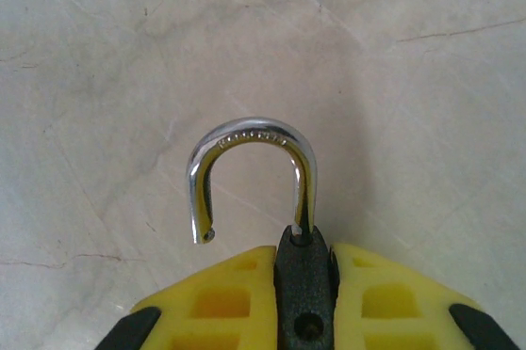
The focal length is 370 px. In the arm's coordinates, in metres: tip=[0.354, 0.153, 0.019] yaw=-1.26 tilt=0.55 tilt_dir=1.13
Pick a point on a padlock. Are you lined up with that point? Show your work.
Padlock: pixel (304, 286)
Where the gripper would land: (314, 254)
Error right in the picture ≈ 0.008 m (measured in the arm's xy plane; from this camera angle, the point appears left of the landing spot)
Error up in the picture ≈ 0.005 m (measured in the arm's xy plane; from this camera angle, the point appears below the landing spot)
Picture right, in the arm's axes = (cos(yaw), sin(yaw)) = (cos(-1.26), sin(-1.26)) = (0.306, -0.952)
Picture up, in the arm's axes = (-sin(yaw), cos(yaw)) = (0.952, 0.306)
Move = error right · picture right + error up · picture up = 0.008 · (0.306, -0.952) + 0.005 · (0.952, 0.306) = (0.007, -0.006) m
New position = tip + move = (0.354, 0.153) + (0.007, -0.006) = (0.361, 0.147) m
Length of the move = √(0.007² + (-0.006)²) = 0.009 m
Lined up (within 0.02 m)? 0.009 < 0.02, so yes
